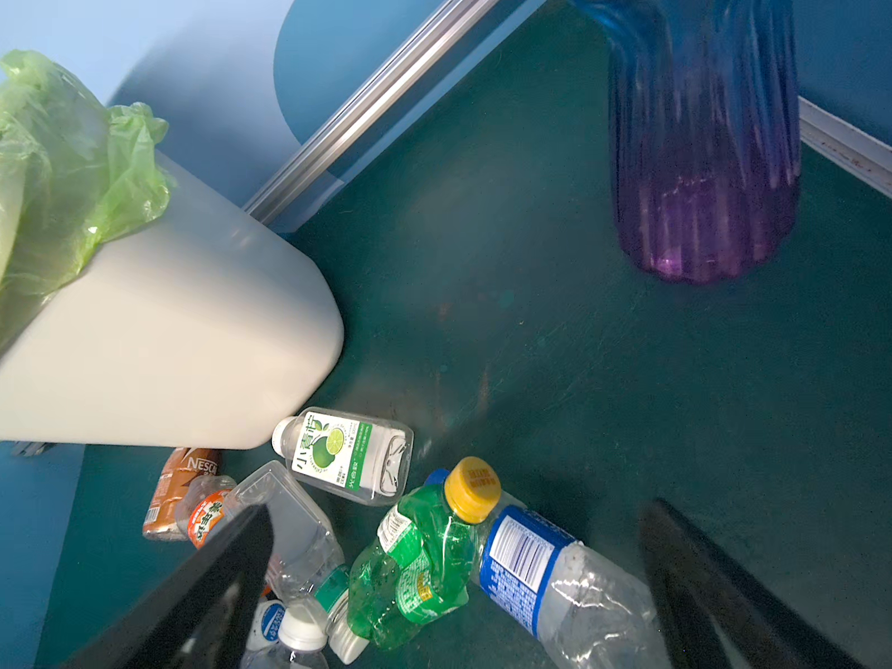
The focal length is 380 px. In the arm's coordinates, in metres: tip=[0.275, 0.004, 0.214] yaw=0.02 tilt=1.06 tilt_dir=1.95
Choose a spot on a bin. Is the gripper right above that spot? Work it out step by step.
Bin: at (168, 325)
Where the gripper would land: (606, 520)
Gap right in the image ≈ -0.259 m
Gap up in the image ≈ 0.126 m
Image right, in the arm's axes = (cos(yaw), sin(yaw)) = (cos(0.02), sin(0.02)) = (1.000, 0.020)
Image up, in the arm's axes = (-sin(yaw), cos(yaw)) = (-0.020, 1.000)
Move = gap right × image right + gap up × image up = -0.259 × (1.000, 0.020) + 0.126 × (-0.020, 1.000) = (-0.262, 0.121) m
New position = tip + move = (0.275, 0.004) + (-0.262, 0.121) = (0.013, 0.125) m
Distance to move = √((-0.262)² + 0.121²) = 0.289 m
Lined up (within 0.02 m)? 0.289 ≥ 0.02, so no
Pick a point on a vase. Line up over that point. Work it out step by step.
Vase: at (700, 144)
Where the gripper would land: (606, 520)
Gap right in the image ≈ 0.096 m
Gap up in the image ≈ 0.144 m
Image right, in the arm's axes = (cos(yaw), sin(yaw)) = (cos(0.02), sin(0.02)) = (1.000, 0.020)
Image up, in the arm's axes = (-sin(yaw), cos(yaw)) = (-0.020, 1.000)
Move = gap right × image right + gap up × image up = 0.096 × (1.000, 0.020) + 0.144 × (-0.020, 1.000) = (0.093, 0.146) m
New position = tip + move = (0.275, 0.004) + (0.093, 0.146) = (0.368, 0.150) m
Distance to move = √(0.093² + 0.146²) = 0.173 m
Lined up before moving (within 0.02 m)? 0.173 ≥ 0.02, so no
